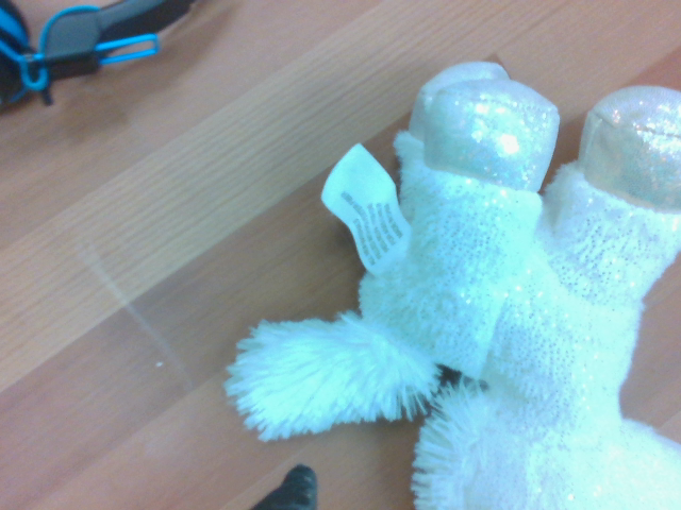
Along the viewing direction, how far away is the printed tag at pixel (367, 210)?

roughly 10.6 inches

What distance is there between the printed tag at pixel (367, 210) and the spot at (295, 213)?

roughly 1.9 inches

Distance of the spot at (483, 435) from the lens?

roughly 10.4 inches

Tell me the distance between the camera and the spot at (295, 213).

roughly 12.1 inches

How far is the spot at (451, 368) from the spot at (381, 279)?

roughly 1.9 inches

Is the spot at (272, 87) less than 6 inches out from the lens? (yes/no)

no

